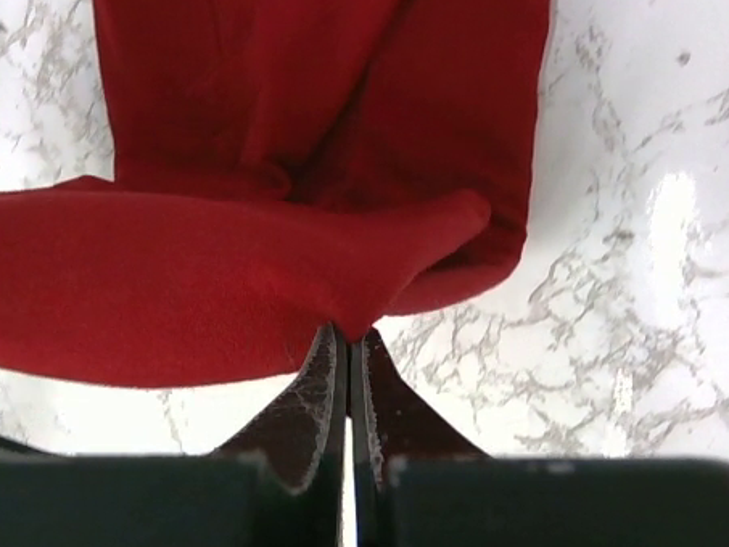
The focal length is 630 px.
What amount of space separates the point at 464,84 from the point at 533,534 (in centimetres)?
28.0

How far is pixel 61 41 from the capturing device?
0.375 m

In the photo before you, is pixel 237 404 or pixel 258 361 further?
pixel 237 404

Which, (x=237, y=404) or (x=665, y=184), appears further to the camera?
(x=237, y=404)

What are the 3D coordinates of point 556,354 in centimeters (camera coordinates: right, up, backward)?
(9.6, -4.1, -31.9)

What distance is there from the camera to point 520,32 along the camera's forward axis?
27.8 centimetres

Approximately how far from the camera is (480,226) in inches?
11.18

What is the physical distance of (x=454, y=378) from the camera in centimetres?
34.2

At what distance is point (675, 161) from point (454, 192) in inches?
3.85

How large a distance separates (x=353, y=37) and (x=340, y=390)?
0.230 m

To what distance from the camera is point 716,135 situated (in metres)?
0.268

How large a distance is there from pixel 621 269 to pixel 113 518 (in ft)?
0.973

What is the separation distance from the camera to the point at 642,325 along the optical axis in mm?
300

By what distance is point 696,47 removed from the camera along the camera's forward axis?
0.860 feet

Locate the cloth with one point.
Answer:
(171,271)

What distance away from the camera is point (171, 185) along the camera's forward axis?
349 mm

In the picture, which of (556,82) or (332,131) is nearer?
(556,82)

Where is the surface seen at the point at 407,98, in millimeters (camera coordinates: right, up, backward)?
(21, 84, -300)
